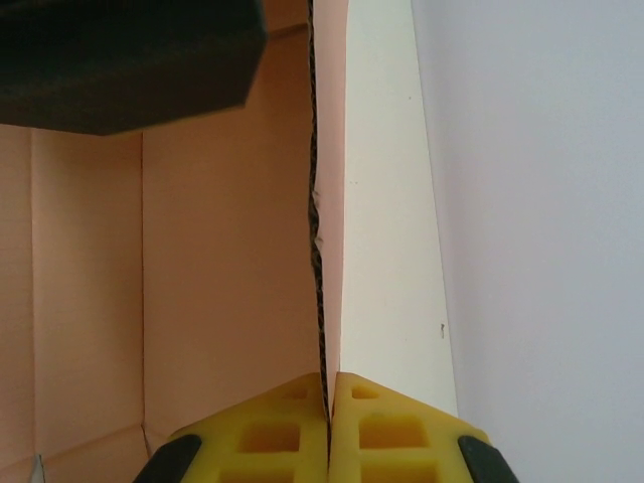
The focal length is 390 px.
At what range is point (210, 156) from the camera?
15.4cm

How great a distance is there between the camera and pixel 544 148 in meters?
0.41

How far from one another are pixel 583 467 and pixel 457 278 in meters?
0.29

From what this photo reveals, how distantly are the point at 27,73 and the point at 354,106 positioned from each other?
25.4cm

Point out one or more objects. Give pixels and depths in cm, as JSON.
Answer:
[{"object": "paper box", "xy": [221, 252], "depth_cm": 15.4}]

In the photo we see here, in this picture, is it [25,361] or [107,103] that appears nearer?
[107,103]

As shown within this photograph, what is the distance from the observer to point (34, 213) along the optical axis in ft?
0.45

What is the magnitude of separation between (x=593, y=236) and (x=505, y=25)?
9.36 inches

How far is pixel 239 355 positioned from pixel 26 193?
95 mm

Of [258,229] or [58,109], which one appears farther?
[258,229]

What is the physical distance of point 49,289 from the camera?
142 millimetres

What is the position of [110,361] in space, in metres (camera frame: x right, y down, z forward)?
(-0.089, 0.050, 0.162)

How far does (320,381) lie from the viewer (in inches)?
3.33

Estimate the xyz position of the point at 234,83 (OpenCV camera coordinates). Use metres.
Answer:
(-0.020, -0.035, 0.087)

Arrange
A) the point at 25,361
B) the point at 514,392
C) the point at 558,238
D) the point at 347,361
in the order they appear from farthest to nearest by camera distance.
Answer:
the point at 514,392 > the point at 558,238 > the point at 347,361 > the point at 25,361

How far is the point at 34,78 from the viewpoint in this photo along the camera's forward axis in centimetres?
6.7

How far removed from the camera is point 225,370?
0.510ft

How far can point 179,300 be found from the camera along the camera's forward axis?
16.5 centimetres
